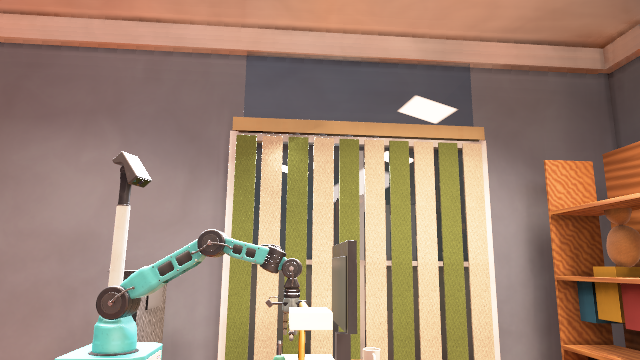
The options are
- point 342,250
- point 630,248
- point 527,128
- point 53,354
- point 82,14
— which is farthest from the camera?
point 527,128

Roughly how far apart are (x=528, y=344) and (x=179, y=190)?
2420 millimetres

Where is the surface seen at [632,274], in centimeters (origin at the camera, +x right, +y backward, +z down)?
(157.2, -217.3, 47.5)

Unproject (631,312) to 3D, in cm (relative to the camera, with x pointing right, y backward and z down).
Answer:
(148.8, -206.4, 63.3)

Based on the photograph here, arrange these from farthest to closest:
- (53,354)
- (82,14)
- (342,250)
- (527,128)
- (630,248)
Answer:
1. (527,128)
2. (82,14)
3. (53,354)
4. (630,248)
5. (342,250)

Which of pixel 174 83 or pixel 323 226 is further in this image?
pixel 174 83

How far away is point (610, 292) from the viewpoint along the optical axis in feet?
7.215

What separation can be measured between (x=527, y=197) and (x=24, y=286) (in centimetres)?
321.7

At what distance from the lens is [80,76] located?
9.271 ft

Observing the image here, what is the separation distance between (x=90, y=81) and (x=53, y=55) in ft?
0.998

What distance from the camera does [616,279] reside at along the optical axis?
2008 millimetres

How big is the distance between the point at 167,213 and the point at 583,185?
253.1cm

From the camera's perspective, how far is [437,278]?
269.6cm

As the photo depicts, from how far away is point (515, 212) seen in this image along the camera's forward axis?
2.908 meters

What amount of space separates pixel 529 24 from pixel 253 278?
2444mm

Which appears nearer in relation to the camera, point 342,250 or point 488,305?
point 342,250

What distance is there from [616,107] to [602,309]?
159.4 cm

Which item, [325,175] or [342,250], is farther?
[325,175]

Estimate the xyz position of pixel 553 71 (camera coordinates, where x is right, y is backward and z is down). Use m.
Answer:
(1.697, -3.141, -0.789)

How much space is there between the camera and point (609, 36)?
3.001 metres

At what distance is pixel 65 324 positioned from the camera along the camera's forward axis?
2.527m

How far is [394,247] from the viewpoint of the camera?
2.711 meters

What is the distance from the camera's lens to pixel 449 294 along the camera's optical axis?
268.3cm
